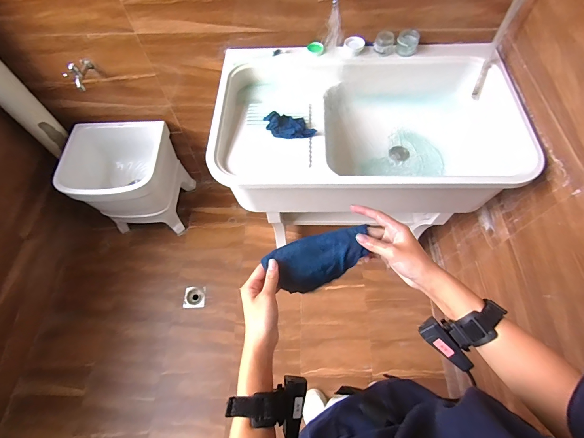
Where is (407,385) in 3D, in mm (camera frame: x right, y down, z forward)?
(161, 231, 423)

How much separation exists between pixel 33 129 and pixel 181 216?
2.324ft

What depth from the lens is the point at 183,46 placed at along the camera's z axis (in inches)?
43.22

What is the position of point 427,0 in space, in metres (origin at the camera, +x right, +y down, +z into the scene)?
(0.422, -0.681, 0.949)

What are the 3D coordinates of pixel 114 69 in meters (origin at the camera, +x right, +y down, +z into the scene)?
(-0.691, -0.584, 1.186)

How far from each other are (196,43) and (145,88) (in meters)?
0.324

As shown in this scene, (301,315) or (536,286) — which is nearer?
(536,286)

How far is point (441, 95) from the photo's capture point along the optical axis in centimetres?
106.7

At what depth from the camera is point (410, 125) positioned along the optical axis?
110.8 cm

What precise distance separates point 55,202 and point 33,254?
0.264 m

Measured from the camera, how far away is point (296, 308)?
1.422 meters

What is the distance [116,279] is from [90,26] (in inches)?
45.04

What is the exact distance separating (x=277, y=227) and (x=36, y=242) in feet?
3.891

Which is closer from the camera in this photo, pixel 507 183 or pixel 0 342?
pixel 507 183

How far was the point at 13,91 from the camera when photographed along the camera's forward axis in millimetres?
1173

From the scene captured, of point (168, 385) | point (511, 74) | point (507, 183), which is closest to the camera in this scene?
point (507, 183)

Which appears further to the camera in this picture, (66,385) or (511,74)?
(66,385)

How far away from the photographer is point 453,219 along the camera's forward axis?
1348mm

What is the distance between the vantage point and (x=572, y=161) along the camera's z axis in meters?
0.754

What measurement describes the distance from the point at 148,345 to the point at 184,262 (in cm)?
42.1

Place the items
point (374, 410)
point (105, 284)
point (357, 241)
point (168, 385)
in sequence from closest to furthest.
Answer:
point (374, 410) < point (357, 241) < point (168, 385) < point (105, 284)

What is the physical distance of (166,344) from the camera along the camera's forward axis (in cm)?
137.3

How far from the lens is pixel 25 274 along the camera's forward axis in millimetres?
1419
